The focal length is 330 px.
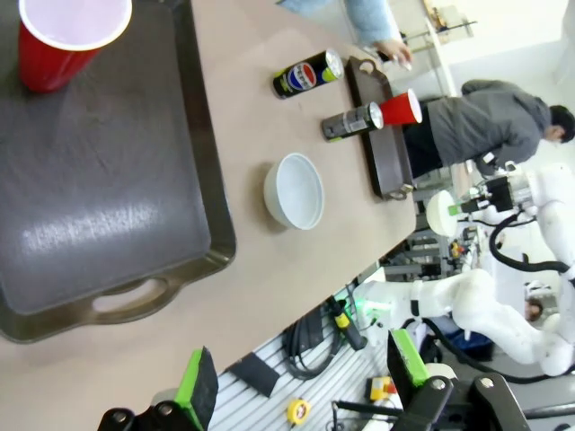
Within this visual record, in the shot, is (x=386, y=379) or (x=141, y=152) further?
(x=386, y=379)

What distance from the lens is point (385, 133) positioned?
826 mm

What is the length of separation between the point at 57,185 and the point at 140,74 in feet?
0.564

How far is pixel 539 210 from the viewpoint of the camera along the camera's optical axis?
0.594m

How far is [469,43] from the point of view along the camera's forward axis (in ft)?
9.393

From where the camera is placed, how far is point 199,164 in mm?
397

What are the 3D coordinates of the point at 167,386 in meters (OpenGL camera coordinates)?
(-0.129, -0.188, -0.325)

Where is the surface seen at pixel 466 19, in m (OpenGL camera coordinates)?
(2.135, 2.331, -2.779)

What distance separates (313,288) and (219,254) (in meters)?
0.219

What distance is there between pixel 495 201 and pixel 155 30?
2.534 ft

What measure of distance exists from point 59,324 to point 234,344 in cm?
23.5

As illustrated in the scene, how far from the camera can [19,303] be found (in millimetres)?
216

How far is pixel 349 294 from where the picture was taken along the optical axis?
88.5 centimetres

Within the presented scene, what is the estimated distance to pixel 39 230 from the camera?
0.794ft

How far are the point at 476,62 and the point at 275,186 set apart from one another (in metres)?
3.805

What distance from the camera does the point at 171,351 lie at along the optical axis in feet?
1.136

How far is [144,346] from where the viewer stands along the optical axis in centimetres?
31.9

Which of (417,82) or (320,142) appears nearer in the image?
(320,142)

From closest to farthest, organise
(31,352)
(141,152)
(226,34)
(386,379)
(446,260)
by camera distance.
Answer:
(31,352) < (141,152) < (226,34) < (386,379) < (446,260)

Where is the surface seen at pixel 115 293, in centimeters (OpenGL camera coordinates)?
(-17.0, -7.3, -30.2)

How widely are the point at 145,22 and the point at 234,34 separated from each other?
170 mm

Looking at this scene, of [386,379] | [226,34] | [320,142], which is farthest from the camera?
[386,379]

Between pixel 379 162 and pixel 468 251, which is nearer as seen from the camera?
pixel 379 162
